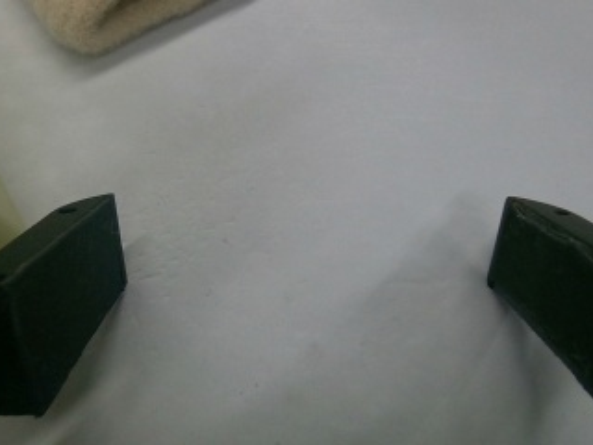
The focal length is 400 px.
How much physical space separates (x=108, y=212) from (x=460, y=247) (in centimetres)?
8.5

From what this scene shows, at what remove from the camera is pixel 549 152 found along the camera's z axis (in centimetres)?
12.0

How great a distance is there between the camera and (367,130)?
12.1 cm

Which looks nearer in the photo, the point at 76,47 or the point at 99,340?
the point at 99,340

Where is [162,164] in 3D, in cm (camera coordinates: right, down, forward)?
(-3.8, -1.7, 11.3)

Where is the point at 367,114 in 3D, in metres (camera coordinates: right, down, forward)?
(0.022, -0.033, 0.123)

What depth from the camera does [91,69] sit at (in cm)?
12.6

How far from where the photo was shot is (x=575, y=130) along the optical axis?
0.12 meters

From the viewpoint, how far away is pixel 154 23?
0.13 meters

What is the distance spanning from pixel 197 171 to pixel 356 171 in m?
0.04

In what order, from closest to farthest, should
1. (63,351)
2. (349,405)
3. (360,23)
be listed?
1. (63,351)
2. (349,405)
3. (360,23)

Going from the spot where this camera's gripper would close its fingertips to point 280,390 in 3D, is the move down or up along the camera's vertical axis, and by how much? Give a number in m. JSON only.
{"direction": "down", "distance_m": 0.035}

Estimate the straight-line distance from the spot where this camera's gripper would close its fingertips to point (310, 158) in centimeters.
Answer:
2.1

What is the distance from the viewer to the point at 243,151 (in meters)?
0.12

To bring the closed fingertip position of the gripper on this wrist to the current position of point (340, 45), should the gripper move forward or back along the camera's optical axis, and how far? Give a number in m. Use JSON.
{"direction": "forward", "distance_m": 0.023}

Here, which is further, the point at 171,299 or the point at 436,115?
the point at 436,115

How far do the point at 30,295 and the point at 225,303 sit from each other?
0.04 metres

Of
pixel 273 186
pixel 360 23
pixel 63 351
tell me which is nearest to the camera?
pixel 63 351

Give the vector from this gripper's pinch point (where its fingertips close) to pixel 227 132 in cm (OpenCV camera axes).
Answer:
(-2.6, -2.9, 0.6)

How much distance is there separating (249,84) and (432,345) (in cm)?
9.2

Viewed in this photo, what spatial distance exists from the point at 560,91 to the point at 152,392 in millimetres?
147

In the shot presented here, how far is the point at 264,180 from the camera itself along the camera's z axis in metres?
0.11

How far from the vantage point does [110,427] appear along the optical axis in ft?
0.28

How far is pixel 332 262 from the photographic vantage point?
103 mm

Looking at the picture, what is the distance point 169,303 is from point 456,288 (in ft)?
0.23

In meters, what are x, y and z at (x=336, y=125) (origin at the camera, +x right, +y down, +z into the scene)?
(0.012, -0.029, 0.121)

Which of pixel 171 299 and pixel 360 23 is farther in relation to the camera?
pixel 360 23
